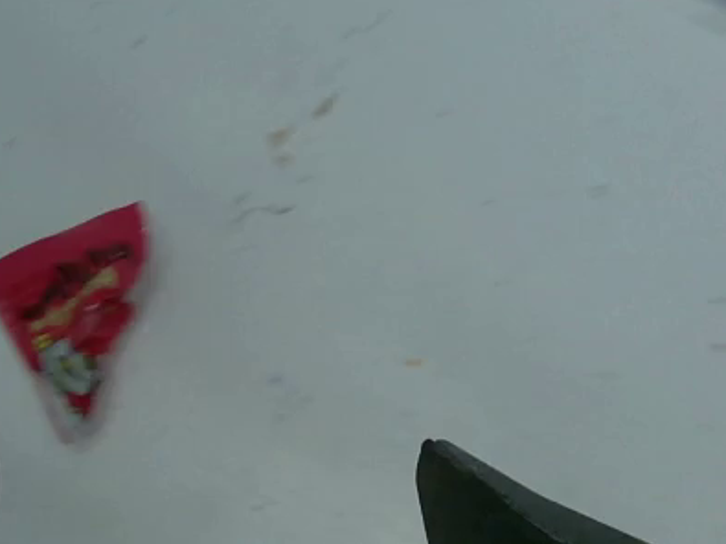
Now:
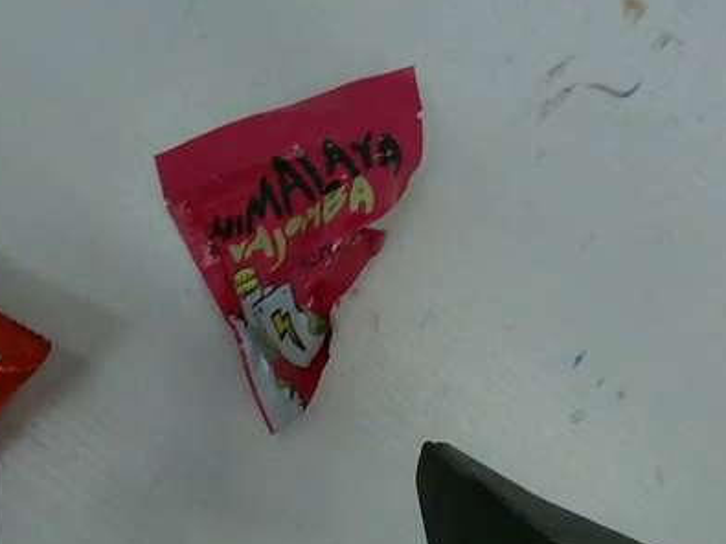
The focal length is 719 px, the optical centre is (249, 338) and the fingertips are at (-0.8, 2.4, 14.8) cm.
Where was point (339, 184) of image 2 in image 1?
[96, 274]
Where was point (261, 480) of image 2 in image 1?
[61, 479]
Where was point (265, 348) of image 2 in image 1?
[53, 383]
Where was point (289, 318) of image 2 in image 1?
[69, 360]
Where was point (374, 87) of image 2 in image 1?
[115, 215]
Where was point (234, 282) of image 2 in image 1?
[32, 344]
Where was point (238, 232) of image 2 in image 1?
[35, 314]
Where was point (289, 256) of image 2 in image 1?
[67, 322]
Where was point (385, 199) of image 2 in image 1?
[126, 280]
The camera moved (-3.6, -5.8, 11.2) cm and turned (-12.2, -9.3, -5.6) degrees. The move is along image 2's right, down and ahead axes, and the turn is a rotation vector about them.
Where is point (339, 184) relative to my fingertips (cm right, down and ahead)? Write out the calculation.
Same point in image 1: (96, 274)
Lens distortion: small
Without the rotation = (96, 274) rotated by (12.2, 9.3, 5.6) degrees = (226, 108)
Parallax in x = 226 - 339 = -113 px
Pixels from centre = 226 - 249 = -23 px
Depth = (focal length * move right - pixels from centre * move ahead) / parallax = (719 * (-3.6) - (-23) * 11.2) / (-113) = (-2588.4 - (-257.6)) / (-113) = -2330.8 / (-113) = 20.6 cm
Right of the camera = (x - centre x) * depth / focal length = (339 - 249) * 20.6 / 719 = 2.6 cm
Down from the camera = (y - centre y) * depth / focal length = (184 - 338) * 20.6 / 719 = -4.4 cm
Offset = (right, down, depth) - fingertips = (2.6, -4.4, 20.6) - (-0.8, 2.4, 14.8) = (3.4, -6.8, 5.8) cm
If I closed now, would that point be between the fingertips? no
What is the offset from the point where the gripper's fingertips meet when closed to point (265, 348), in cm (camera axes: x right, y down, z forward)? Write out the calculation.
Same point in image 1: (53, 383)
Lens distortion: small
Without the rotation = (53, 383) rotated by (12.2, 9.3, 5.6) degrees = (177, 216)
Parallax in y = 216 - 348 = -132 px
Pixels from centre = 216 - 338 = -122 px
Depth = (focal length * move down - pixels from centre * move ahead) / parallax = (719 * (-5.8) - (-122) * 11.2) / (-132) = (-4170.2 - (-1366.4)) / (-132) = -2803.8 / (-132) = 21.2 cm
Right of the camera = (x - centre x) * depth / focal length = (265 - 249) * 21.2 / 719 = 0.5 cm
Down from the camera = (y - centre y) * depth / focal length = (348 - 338) * 21.2 / 719 = 0.3 cm
Offset = (right, down, depth) - fingertips = (0.5, 0.3, 21.2) - (-0.8, 2.4, 14.8) = (1.3, -2.1, 6.4) cm
If I closed now, would that point be between the fingertips? no
